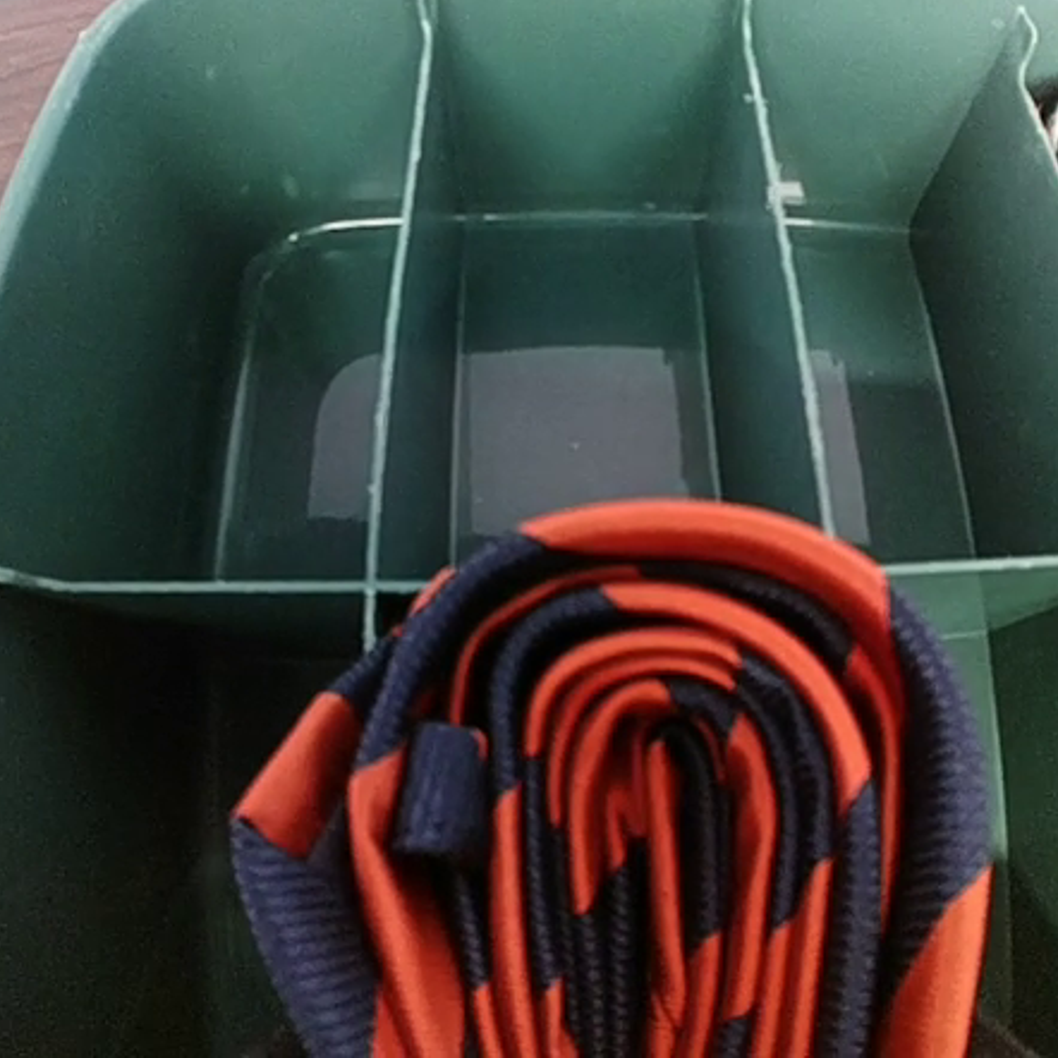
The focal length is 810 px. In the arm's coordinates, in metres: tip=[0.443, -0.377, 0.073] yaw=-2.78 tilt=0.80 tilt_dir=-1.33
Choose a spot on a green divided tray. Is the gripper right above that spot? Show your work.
Green divided tray: pixel (329, 202)
Where the gripper would land: (613, 874)
Error right in the picture ≈ -0.073 m
Error up in the picture ≈ 0.152 m
Picture right, in the arm's axes = (cos(yaw), sin(yaw)) = (cos(-2.78), sin(-2.78)) = (-0.935, -0.354)
Picture up, in the arm's axes = (-sin(yaw), cos(yaw)) = (0.354, -0.935)
Move = error right × picture right + error up × picture up = -0.073 × (-0.935, -0.354) + 0.152 × (0.354, -0.935) = (0.122, -0.116) m
New position = tip + move = (0.443, -0.377) + (0.122, -0.116) = (0.565, -0.493) m
Distance to move = √(0.122² + (-0.116)²) = 0.168 m
Lined up (within 0.02 m)? 0.168 ≥ 0.02, so no
